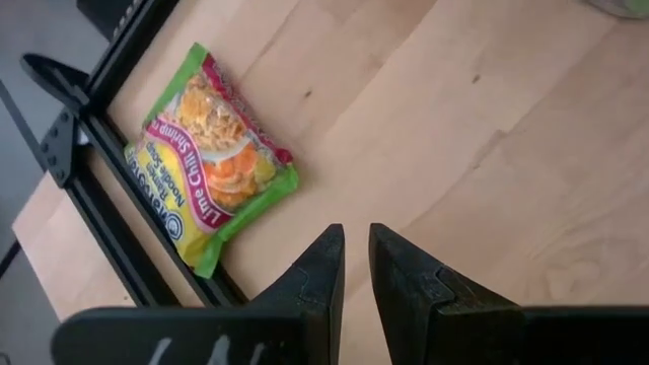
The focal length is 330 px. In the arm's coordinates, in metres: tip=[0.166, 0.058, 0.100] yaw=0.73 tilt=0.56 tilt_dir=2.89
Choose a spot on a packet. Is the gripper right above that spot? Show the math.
Packet: pixel (215, 172)
Going straight down, the gripper lands at: (400, 232)
Error right in the image ≈ -0.120 m
Error up in the image ≈ 0.042 m
Image right, in the arm's axes = (cos(yaw), sin(yaw)) = (cos(0.73), sin(0.73)) = (0.745, 0.667)
Image up, in the arm's axes = (-sin(yaw), cos(yaw)) = (-0.667, 0.745)
Move = error right × image right + error up × image up = -0.120 × (0.745, 0.667) + 0.042 × (-0.667, 0.745) = (-0.117, -0.049) m
New position = tip + move = (0.166, 0.058) + (-0.117, -0.049) = (0.049, 0.009) m
Distance to move = √((-0.117)² + (-0.049)²) = 0.127 m
Lined up (within 0.02 m)? 0.127 ≥ 0.02, so no
